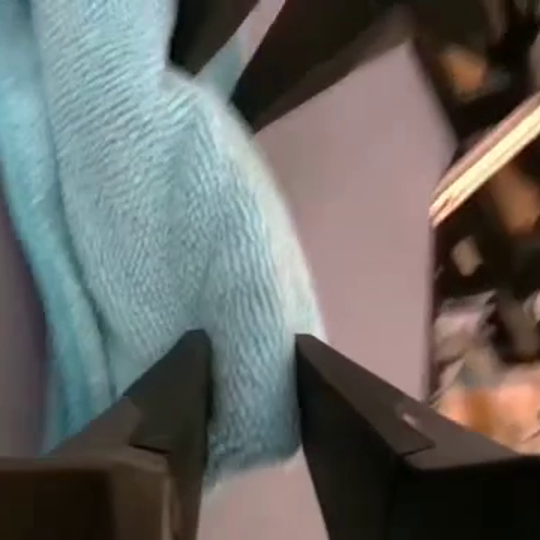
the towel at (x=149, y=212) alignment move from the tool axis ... 2.2 cm left / 3.2 cm up
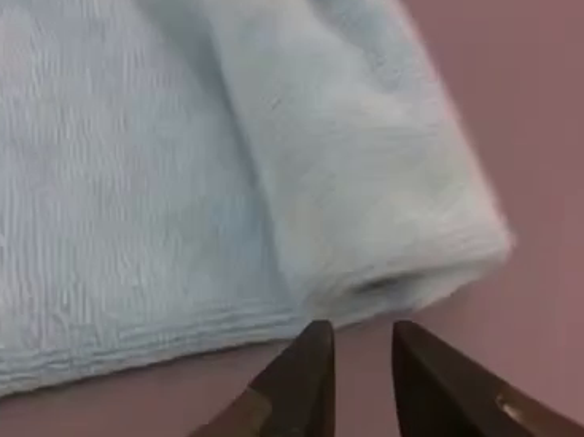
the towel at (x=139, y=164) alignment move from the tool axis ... 6.0 cm left / 3.1 cm up
